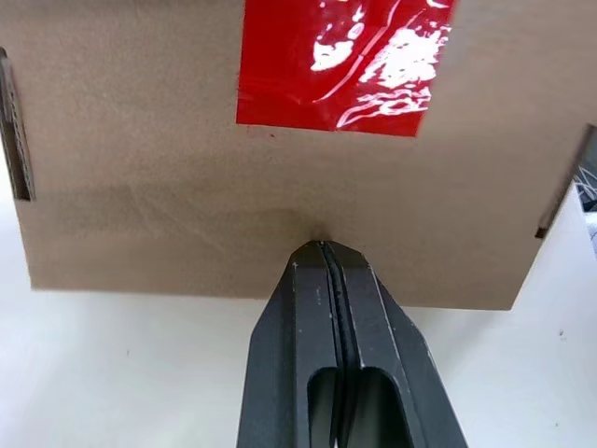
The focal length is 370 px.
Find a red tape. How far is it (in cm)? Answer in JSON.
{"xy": [340, 64], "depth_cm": 7.9}
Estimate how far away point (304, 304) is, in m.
0.066
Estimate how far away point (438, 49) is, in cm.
7.9
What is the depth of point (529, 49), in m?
0.080
